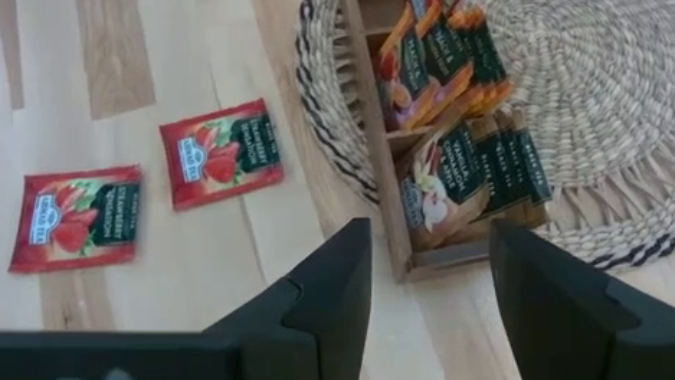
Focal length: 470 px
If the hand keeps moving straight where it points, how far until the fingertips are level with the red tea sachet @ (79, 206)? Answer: 17.9 centimetres
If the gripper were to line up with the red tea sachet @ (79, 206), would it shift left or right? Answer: left
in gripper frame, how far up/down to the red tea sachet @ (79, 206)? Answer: down 8.4 centimetres
